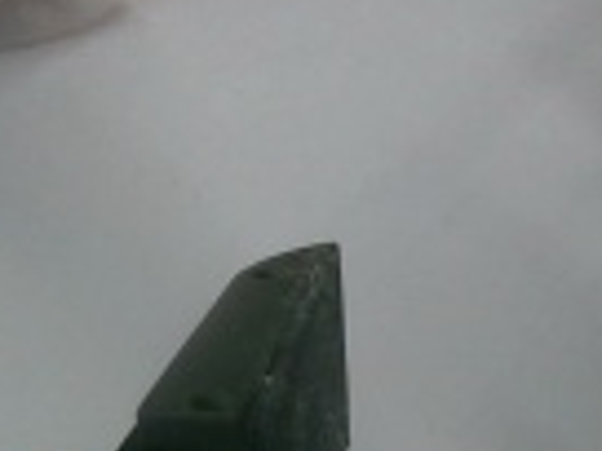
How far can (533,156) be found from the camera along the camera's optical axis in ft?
0.637

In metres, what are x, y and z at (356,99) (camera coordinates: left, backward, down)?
(-0.013, -0.217, -0.028)

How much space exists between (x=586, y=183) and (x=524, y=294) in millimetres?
28

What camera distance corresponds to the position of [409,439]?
0.555 feet

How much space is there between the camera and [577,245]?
0.179 metres

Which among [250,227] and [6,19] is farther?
[6,19]

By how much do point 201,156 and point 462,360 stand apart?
0.259ft

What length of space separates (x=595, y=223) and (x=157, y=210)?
0.093 m

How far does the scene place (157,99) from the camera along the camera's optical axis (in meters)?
0.235

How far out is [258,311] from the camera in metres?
0.088

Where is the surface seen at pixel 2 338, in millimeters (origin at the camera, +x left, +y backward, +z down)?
(58, -209, 23)

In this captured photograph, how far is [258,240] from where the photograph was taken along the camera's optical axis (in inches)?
8.00

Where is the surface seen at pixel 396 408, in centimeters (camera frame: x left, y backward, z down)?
(-1.8, -17.3, 3.3)

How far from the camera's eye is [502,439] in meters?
0.163

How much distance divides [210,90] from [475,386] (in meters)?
0.099

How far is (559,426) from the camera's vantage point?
0.161 metres

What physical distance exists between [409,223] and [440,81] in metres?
0.037

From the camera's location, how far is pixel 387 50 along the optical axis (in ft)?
0.729
